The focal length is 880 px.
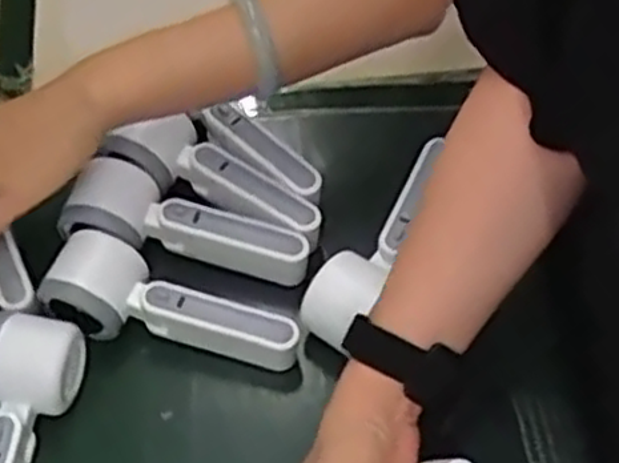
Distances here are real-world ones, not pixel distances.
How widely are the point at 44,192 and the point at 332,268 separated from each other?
0.605ft

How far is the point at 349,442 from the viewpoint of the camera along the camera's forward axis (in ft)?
1.486

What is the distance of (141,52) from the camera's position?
1.744 feet

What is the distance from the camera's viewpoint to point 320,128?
0.664 metres

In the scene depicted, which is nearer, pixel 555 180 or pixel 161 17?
pixel 555 180

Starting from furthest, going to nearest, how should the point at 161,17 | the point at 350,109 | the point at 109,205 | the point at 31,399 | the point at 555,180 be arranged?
the point at 161,17 > the point at 350,109 > the point at 109,205 > the point at 31,399 > the point at 555,180

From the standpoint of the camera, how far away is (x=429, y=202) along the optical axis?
0.480 meters

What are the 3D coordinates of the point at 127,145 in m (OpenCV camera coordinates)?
(-0.122, -0.057, 0.590)

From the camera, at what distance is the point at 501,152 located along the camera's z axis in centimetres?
46.1

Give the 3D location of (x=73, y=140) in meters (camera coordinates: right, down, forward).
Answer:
(-0.141, -0.054, 0.525)

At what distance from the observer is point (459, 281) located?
18.64 inches

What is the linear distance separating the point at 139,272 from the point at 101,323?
0.041 meters

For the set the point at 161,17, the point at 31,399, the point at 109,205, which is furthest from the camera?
the point at 161,17

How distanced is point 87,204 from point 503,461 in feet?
1.023

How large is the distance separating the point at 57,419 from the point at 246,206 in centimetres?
18.5

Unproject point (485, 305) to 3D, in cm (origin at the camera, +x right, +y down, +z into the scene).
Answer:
(9.5, 4.0, 47.9)

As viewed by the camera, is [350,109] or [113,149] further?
[350,109]

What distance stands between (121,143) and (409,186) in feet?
0.637

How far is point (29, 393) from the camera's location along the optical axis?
1.726ft

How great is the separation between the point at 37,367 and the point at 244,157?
0.196m

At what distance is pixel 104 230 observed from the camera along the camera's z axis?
0.573 meters

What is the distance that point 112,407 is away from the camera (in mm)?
568

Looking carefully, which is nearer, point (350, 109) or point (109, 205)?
point (109, 205)
